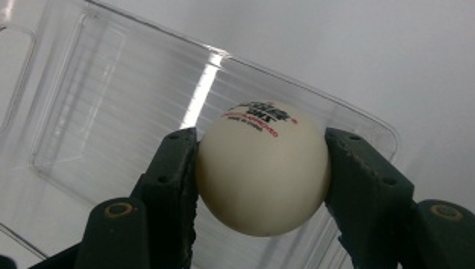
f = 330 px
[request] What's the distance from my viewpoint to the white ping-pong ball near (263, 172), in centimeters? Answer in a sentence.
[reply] It's about 7.1cm away.
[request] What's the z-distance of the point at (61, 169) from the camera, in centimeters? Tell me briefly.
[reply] Estimated at 29.2cm.
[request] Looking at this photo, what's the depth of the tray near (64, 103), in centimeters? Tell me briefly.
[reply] Roughly 28.7cm from the viewpoint.
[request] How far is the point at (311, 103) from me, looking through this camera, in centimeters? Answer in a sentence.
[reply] Its depth is about 23.8cm.
